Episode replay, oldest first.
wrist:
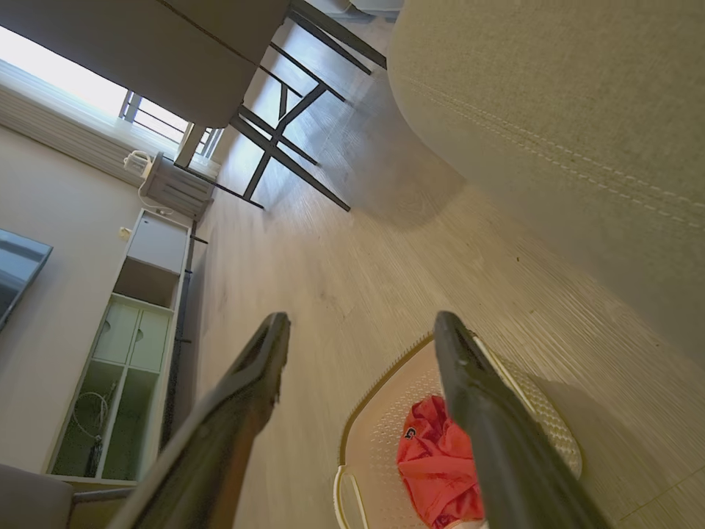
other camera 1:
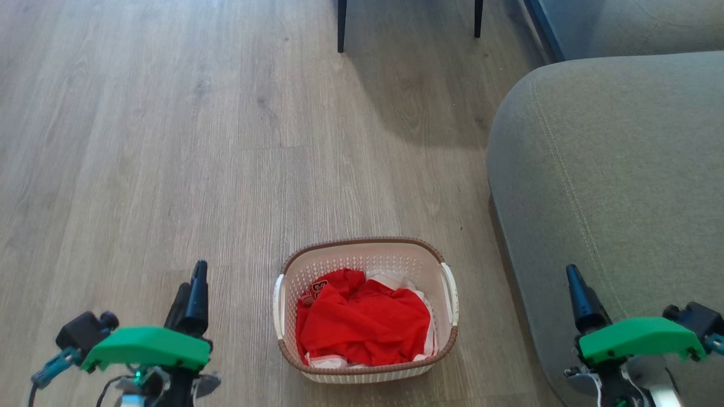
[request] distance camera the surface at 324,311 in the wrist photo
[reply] 1.02 meters
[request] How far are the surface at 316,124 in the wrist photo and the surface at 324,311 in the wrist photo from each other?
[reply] 1.01 meters
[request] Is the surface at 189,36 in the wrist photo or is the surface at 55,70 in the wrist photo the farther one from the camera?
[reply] The surface at 55,70 in the wrist photo
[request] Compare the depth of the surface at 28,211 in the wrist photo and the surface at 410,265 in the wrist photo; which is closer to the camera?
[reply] The surface at 410,265 in the wrist photo
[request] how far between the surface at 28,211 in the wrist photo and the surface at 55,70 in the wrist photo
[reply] 1.22 meters
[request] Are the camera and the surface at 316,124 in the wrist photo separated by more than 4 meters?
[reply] No
